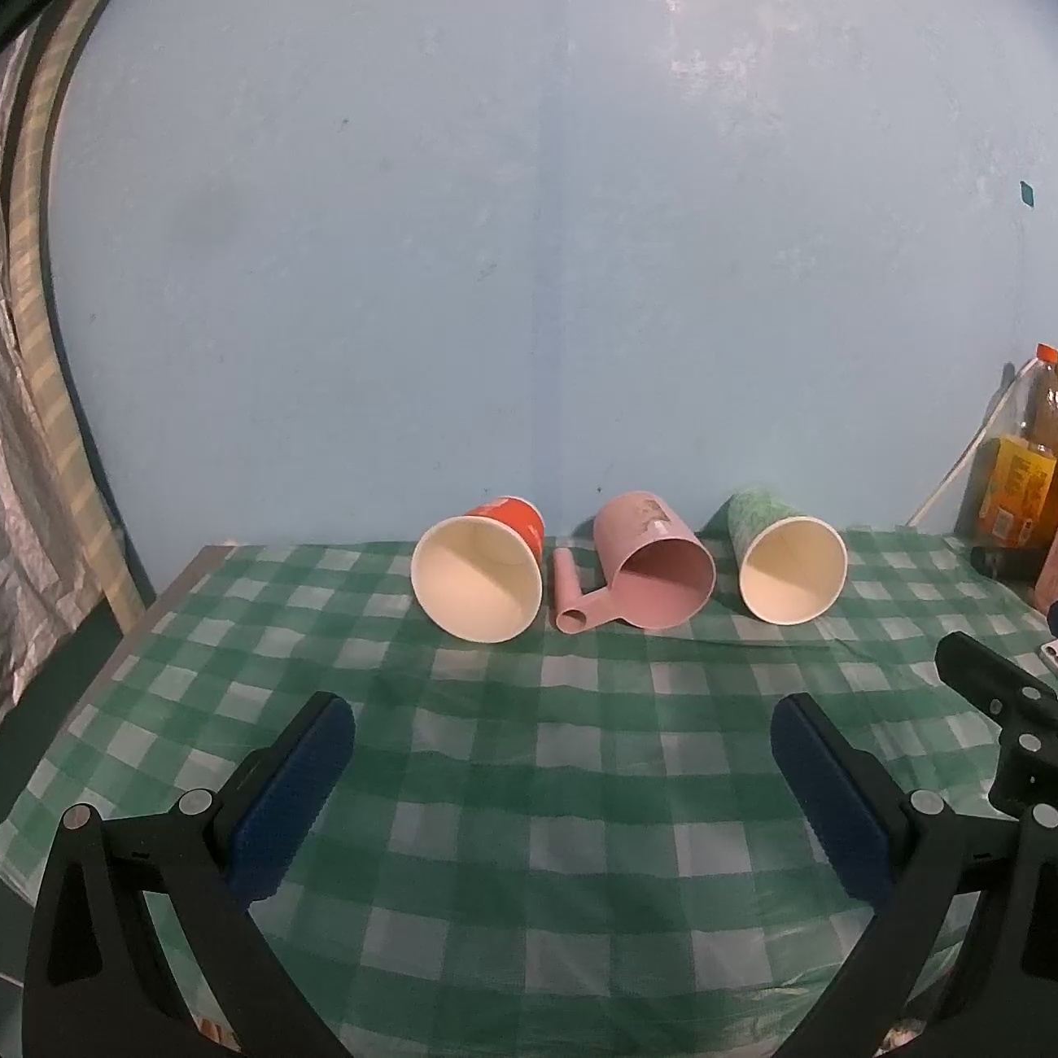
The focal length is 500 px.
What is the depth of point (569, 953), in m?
0.16
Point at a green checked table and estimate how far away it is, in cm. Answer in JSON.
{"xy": [564, 774], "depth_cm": 24.2}
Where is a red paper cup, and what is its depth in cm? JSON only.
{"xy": [483, 574], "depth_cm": 35.8}
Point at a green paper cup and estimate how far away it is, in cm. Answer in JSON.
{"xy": [788, 562], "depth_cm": 39.0}
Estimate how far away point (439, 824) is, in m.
0.21
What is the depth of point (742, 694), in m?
0.29
